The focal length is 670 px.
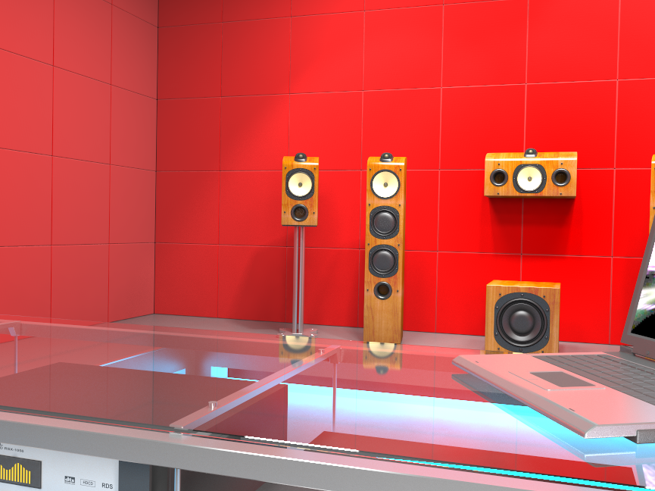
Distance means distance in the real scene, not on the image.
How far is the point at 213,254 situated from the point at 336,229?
906 mm

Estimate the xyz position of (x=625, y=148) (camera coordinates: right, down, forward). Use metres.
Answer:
(1.68, -0.54, 3.72)

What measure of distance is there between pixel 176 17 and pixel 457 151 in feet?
7.17

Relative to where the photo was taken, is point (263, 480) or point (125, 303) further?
point (125, 303)

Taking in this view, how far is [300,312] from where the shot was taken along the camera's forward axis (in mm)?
3859

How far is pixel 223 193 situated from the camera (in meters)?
4.57

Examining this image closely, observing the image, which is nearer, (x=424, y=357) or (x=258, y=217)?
(x=424, y=357)

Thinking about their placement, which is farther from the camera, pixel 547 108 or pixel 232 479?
pixel 547 108

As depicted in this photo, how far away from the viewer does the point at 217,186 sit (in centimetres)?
459

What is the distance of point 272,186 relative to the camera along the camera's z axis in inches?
175

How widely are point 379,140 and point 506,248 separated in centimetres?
103

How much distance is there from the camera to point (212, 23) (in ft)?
15.0

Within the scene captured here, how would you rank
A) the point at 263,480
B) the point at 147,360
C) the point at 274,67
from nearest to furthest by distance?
the point at 263,480, the point at 147,360, the point at 274,67

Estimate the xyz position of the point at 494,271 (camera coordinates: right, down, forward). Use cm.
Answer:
(100, 16, 398)

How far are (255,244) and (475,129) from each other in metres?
1.61

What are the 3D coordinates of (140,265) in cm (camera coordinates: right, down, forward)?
(-127, 14, 461)

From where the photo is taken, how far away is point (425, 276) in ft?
13.5

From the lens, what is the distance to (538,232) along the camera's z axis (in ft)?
12.7

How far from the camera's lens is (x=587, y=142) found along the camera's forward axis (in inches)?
149

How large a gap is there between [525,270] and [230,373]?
3.29m

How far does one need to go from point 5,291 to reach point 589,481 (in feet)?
11.6

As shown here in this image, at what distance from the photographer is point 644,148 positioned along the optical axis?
3686 mm

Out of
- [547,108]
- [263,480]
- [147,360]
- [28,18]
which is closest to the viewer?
[263,480]
